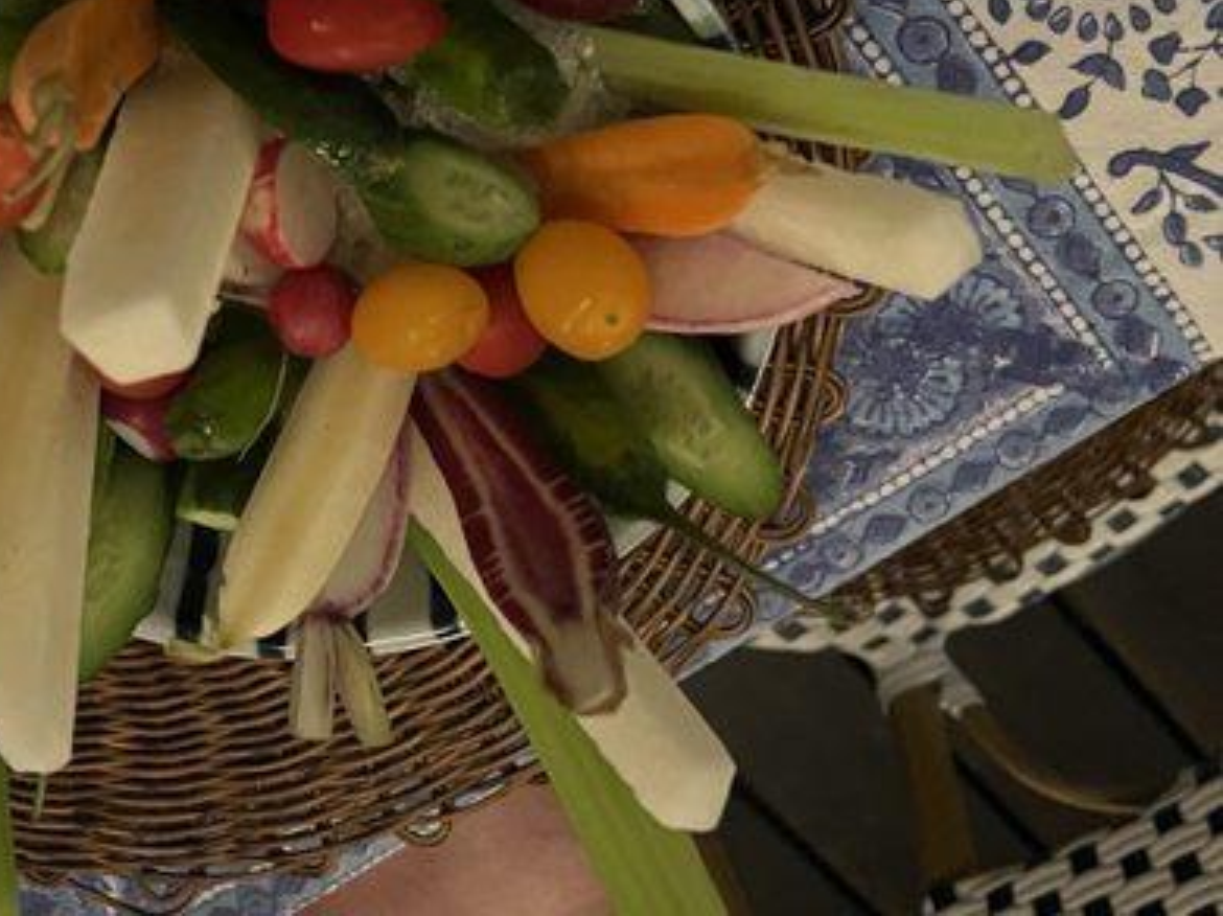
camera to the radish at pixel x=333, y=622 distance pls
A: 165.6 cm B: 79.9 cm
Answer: B
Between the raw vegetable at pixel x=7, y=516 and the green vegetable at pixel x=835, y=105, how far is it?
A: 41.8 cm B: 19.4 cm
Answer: B
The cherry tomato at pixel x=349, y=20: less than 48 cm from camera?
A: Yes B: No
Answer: B
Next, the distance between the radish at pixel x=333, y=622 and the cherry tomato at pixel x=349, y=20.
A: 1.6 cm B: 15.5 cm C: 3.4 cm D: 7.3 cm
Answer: B
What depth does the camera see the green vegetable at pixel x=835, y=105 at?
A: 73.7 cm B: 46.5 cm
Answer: A
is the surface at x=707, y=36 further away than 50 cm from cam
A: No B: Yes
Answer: B
